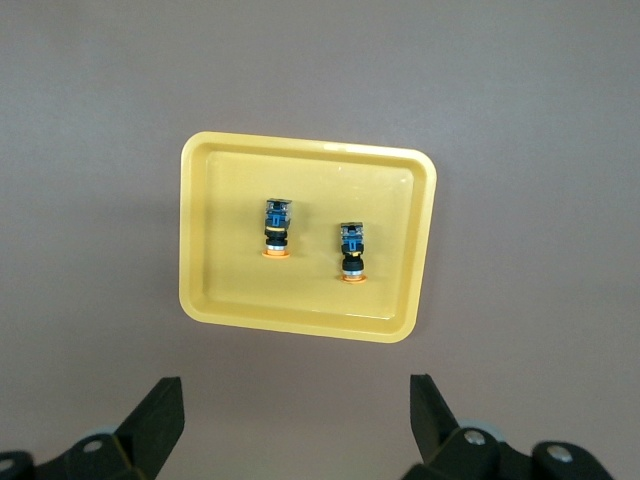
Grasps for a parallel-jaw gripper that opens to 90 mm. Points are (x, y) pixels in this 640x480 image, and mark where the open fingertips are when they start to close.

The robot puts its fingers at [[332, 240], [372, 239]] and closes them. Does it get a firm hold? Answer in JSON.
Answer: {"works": true}

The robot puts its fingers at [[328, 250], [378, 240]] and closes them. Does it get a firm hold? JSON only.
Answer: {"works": true}

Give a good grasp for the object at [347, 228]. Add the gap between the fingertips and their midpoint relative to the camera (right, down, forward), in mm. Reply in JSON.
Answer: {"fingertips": [[335, 252], [370, 250]], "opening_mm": 49, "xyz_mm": [42, 14, 531]}

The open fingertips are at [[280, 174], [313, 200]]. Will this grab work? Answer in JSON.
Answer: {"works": false, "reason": "misses"}

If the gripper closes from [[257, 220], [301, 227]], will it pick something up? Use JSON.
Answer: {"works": true}

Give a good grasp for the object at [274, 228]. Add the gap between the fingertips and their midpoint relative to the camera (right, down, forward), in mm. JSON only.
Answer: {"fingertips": [[261, 225], [297, 229]], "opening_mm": 50, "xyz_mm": [-59, -19, 533]}

